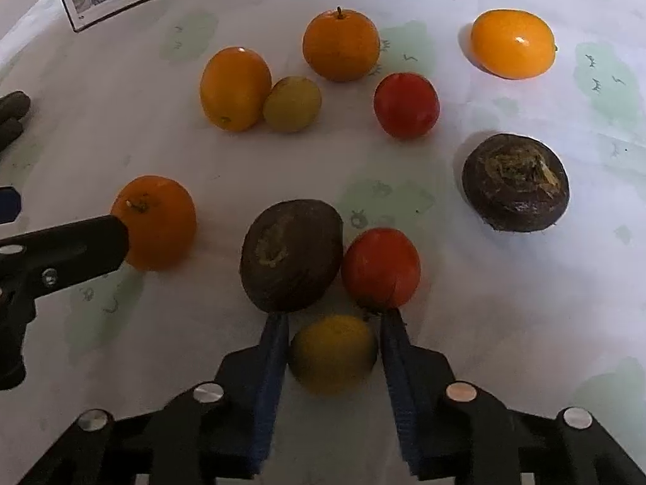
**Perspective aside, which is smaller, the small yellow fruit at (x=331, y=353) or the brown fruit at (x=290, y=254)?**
The small yellow fruit.

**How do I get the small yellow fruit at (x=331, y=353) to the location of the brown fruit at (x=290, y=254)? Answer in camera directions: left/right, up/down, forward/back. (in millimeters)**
Left by 13 millimetres, up by 28 millimetres, forward by 13 millimetres.

